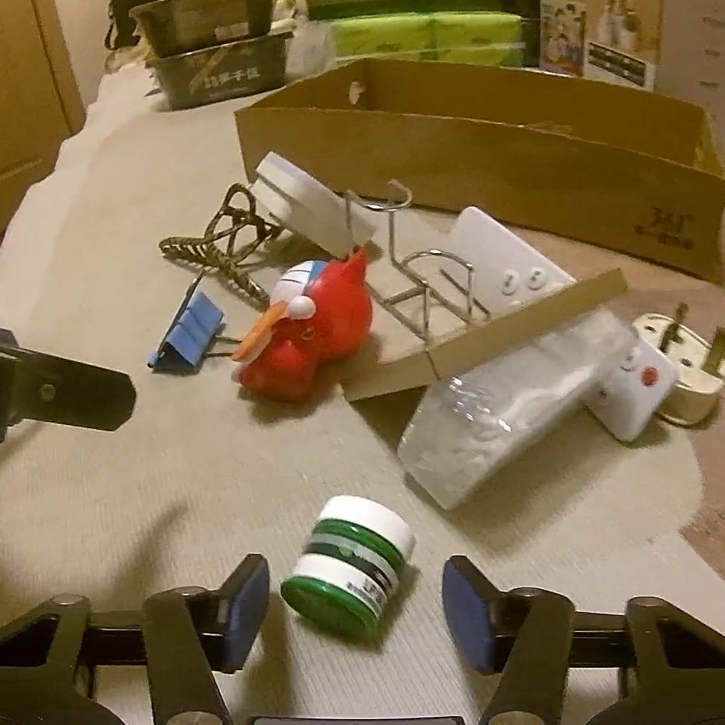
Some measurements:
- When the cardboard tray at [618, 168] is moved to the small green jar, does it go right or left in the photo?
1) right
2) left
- 2) left
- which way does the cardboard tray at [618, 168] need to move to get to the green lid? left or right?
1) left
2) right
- 1) left
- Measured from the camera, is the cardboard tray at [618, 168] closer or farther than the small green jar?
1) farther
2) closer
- 1) farther
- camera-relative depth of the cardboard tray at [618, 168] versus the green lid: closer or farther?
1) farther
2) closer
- 1) farther
